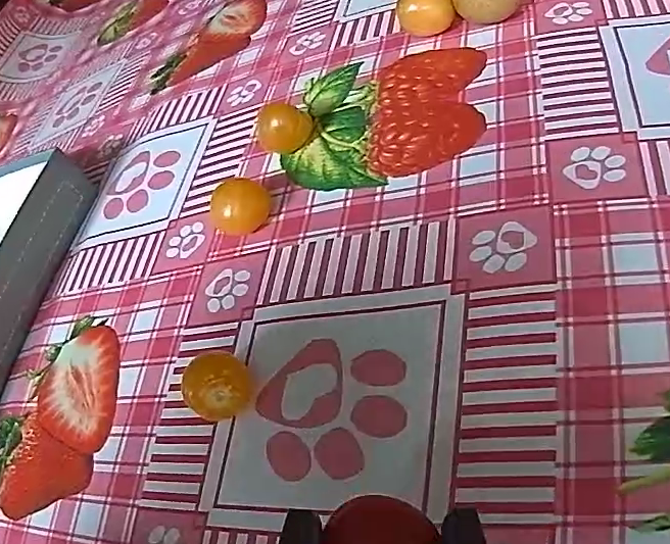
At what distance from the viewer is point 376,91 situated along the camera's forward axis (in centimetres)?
25.2

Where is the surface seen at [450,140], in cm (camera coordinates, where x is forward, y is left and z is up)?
(21.4, -4.0, 4.7)

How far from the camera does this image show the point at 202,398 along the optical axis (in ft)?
0.58

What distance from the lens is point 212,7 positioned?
0.40 m

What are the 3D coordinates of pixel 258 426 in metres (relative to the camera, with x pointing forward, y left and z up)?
(0.179, 0.023, -0.045)

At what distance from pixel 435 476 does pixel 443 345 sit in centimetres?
3.7

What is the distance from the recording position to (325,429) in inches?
6.65

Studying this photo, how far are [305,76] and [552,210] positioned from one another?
151 millimetres

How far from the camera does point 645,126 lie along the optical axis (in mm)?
181

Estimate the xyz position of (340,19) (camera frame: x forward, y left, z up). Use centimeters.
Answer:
(30.7, -0.1, 13.1)

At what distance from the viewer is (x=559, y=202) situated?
177 millimetres

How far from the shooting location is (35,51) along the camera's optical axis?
0.54 m

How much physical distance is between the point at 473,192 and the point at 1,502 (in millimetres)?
212

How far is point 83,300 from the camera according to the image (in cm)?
26.1

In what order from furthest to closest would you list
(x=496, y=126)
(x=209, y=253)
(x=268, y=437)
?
(x=209, y=253) > (x=496, y=126) > (x=268, y=437)

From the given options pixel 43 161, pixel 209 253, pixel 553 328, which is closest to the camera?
pixel 553 328

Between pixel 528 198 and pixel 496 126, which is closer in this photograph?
pixel 528 198

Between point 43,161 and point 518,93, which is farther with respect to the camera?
point 43,161

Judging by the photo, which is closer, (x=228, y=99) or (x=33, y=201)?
(x=33, y=201)

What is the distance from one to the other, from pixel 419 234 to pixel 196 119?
0.16m

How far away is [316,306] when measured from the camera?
0.20m

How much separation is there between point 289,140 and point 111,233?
99 mm

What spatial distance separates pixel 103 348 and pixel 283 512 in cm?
11.6
